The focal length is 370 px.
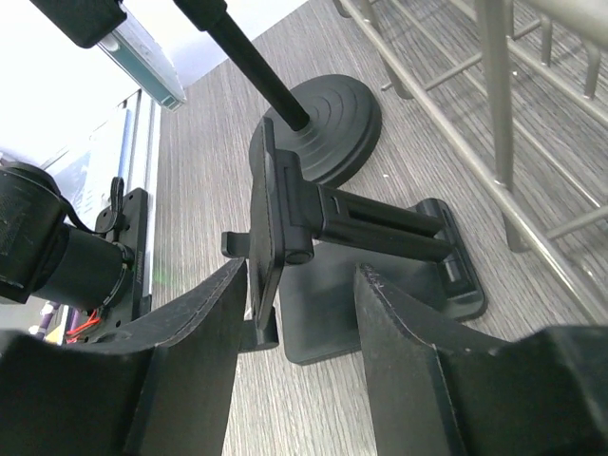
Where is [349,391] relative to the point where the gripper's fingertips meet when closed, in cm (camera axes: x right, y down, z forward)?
(2.6, 6.9, 4.6)

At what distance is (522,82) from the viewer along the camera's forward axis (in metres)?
0.224

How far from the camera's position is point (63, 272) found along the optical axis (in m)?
0.279

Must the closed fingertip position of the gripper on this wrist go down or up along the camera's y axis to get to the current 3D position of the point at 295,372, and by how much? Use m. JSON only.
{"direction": "down", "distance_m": 0.066}

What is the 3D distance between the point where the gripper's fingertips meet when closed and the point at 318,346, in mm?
79

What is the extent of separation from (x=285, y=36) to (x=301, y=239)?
342 mm

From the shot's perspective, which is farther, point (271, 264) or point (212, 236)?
point (212, 236)

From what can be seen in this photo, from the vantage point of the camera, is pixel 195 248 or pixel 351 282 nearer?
pixel 351 282

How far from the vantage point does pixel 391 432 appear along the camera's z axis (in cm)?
8.7

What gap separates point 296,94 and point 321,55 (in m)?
0.068

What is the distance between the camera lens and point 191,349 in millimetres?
81

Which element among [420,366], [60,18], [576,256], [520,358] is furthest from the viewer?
[576,256]

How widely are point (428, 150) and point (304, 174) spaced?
8.4 centimetres

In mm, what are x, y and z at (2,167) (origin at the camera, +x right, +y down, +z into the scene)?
(-208, -41, 252)

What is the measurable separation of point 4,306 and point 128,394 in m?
0.519

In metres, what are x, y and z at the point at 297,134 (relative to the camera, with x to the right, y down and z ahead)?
(-0.006, -0.069, 0.277)

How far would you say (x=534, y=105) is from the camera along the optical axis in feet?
0.698

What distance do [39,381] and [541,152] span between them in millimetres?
227

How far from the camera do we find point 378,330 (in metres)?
0.101

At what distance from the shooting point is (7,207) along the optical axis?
0.777ft

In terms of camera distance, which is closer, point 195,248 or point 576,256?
point 576,256

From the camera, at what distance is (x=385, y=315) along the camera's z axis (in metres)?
0.093

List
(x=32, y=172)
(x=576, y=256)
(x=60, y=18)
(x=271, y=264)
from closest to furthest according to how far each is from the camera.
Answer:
(x=271, y=264) → (x=60, y=18) → (x=576, y=256) → (x=32, y=172)

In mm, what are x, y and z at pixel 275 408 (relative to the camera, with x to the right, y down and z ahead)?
(-17, 103, 212)

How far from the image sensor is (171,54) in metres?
0.496

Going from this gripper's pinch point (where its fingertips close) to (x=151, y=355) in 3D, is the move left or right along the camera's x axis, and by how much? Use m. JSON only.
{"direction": "left", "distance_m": 0.022}

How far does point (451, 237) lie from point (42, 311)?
15.83 inches
